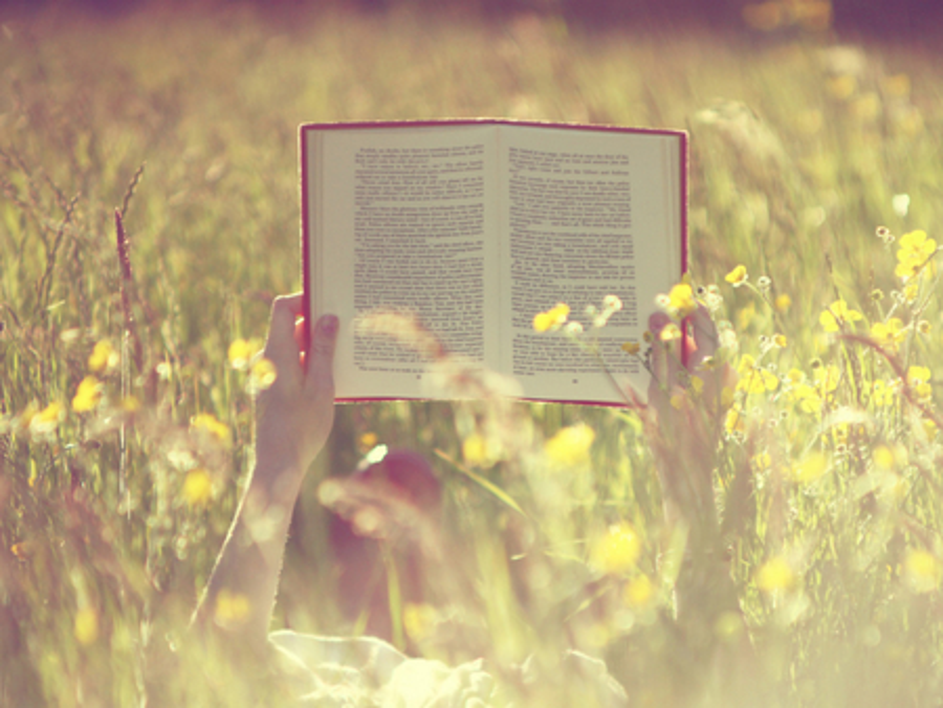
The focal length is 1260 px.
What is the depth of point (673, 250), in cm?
82.6
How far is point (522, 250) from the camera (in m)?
0.826
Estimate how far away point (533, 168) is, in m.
0.827
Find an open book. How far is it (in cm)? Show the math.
Position in the image: (493, 246)
Edge pixels: (304, 246), (686, 250)
Span in the image = √((686 - 304)² + (250 - 246)²) = 382 px
Actual span ≈ 25.0 cm
Distance from the camera = focal length · actual span / span in the image = 1260 · 25.0 / 382 = 82.5 cm
